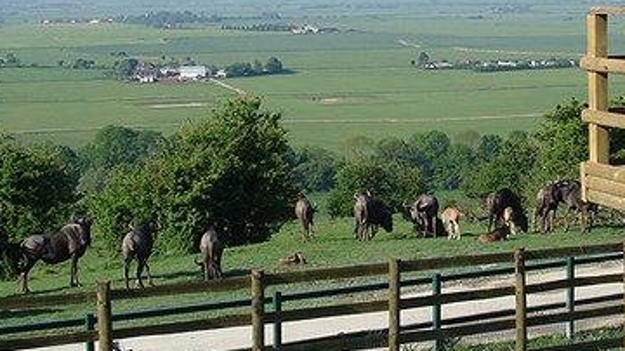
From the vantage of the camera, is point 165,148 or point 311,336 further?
point 165,148

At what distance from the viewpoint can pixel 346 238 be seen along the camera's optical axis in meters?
38.1

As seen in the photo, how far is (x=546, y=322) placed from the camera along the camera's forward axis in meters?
14.6

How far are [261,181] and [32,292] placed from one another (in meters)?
15.5

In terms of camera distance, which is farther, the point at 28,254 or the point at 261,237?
the point at 261,237

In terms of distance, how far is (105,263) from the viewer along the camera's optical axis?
40.1 metres

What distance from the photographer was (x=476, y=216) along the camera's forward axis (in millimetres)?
49046

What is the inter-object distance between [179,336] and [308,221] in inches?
717

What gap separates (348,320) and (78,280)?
1369 cm

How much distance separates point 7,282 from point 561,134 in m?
18.3

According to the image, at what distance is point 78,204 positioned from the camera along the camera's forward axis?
159 ft

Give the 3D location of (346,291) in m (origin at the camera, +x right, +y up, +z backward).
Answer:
(0.38, -1.31, -15.21)

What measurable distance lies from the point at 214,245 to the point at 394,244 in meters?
5.50

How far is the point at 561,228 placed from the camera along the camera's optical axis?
36.3 meters

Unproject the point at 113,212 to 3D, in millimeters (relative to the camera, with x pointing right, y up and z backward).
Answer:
(-6597, -1232, -44668)

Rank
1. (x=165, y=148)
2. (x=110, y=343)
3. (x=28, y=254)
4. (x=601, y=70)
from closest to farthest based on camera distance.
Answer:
1. (x=601, y=70)
2. (x=110, y=343)
3. (x=28, y=254)
4. (x=165, y=148)

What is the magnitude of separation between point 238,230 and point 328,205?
2341 cm

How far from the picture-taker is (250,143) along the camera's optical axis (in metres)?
44.6

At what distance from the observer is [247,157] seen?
44.3m

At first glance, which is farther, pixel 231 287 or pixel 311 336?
pixel 311 336

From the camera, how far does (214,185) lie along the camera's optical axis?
1702 inches

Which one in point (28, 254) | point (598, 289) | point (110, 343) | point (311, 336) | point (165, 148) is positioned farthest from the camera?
point (165, 148)

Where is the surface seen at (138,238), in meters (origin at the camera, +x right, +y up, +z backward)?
(-3.63, -1.32, -28.04)
